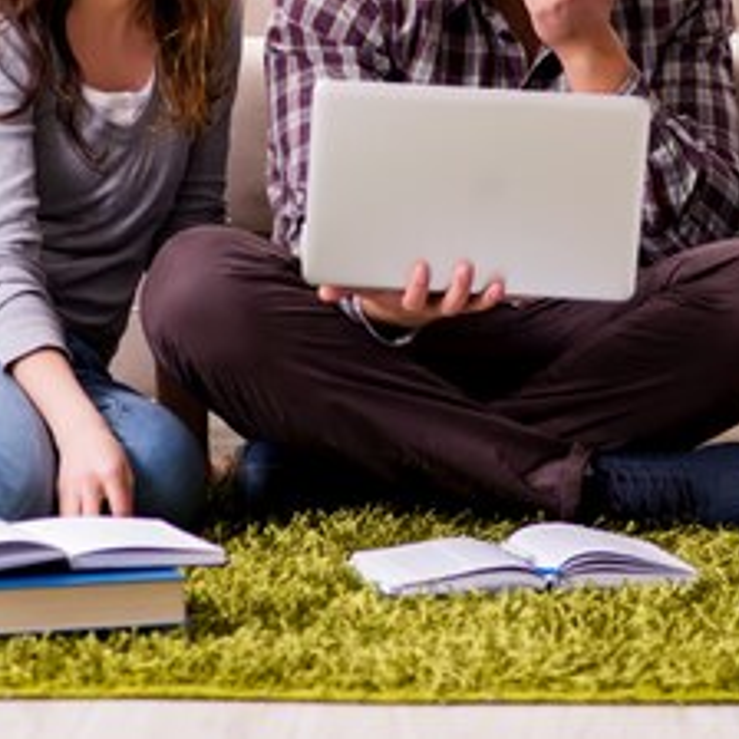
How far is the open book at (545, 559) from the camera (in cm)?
373.5
